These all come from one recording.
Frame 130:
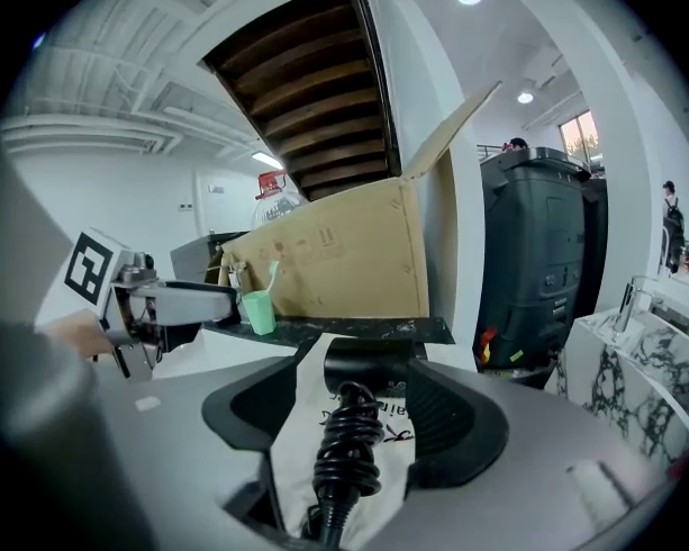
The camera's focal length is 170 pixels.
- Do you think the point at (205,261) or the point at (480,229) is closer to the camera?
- The point at (480,229).
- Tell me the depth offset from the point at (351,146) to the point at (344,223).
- Just about -1285 mm.
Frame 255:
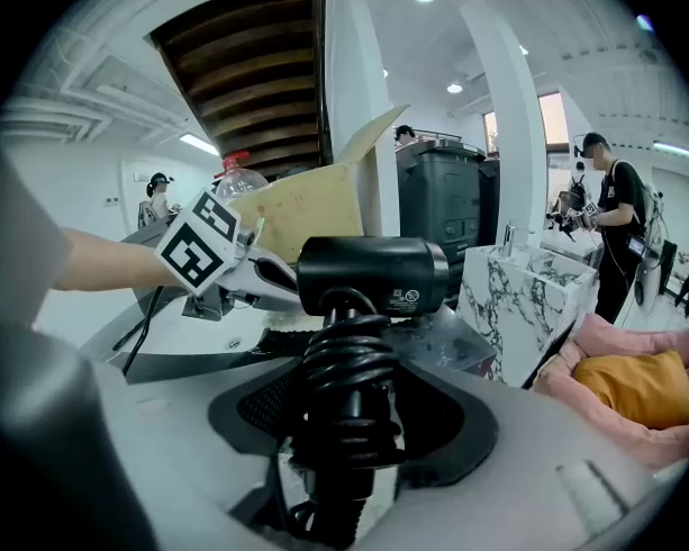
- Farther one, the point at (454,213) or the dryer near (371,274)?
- The point at (454,213) sits farther back.
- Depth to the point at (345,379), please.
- It's roughly 85 mm from the lens.
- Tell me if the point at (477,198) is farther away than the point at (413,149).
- yep
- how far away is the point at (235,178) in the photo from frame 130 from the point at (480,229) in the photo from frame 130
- roughly 3427 mm
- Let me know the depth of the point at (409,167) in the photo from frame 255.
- About 781 mm from the camera.
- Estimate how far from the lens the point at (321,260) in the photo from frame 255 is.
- The camera is 126 mm from the point at (321,260) in the photo from frame 255.
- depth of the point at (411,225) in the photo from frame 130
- Estimated at 274 mm.
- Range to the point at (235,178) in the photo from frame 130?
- I'd say 2435 mm.
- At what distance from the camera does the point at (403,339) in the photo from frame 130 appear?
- It's roughly 192 mm from the lens.
